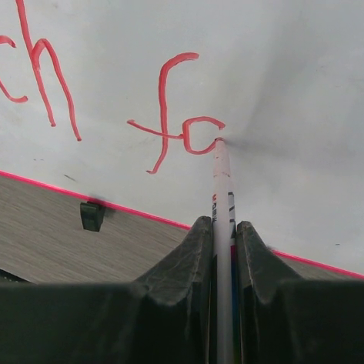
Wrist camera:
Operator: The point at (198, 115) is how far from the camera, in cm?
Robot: 16.6cm
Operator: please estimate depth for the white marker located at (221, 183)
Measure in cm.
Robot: 14.6cm
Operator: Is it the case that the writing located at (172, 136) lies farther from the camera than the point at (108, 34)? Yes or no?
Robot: yes
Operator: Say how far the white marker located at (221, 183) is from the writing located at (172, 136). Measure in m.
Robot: 0.052m
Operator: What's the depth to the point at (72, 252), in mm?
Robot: 322mm
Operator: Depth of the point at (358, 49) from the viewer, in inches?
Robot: 4.4in
